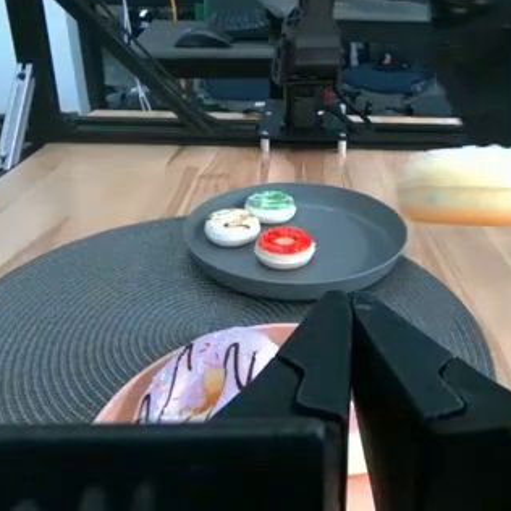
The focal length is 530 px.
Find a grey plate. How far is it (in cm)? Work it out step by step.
Location: (356, 228)
Edges: (186, 242), (405, 242)
Span in pixels = 405 − 186 = 219 px
Physical span ≈ 18.7 cm
Depth = focal length × physical span ÷ span in pixels = 530 × 18.7 ÷ 219 = 45.3 cm
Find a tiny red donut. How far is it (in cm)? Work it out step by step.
Location: (282, 241)
Edges: (257, 241), (311, 241)
Span in pixels = 311 − 257 = 54 px
Physical span ≈ 4.4 cm
Depth = focal length × physical span ÷ span in pixels = 530 × 4.4 ÷ 54 = 43.2 cm
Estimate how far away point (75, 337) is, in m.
0.354
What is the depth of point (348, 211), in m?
0.524
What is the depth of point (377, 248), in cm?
46.4
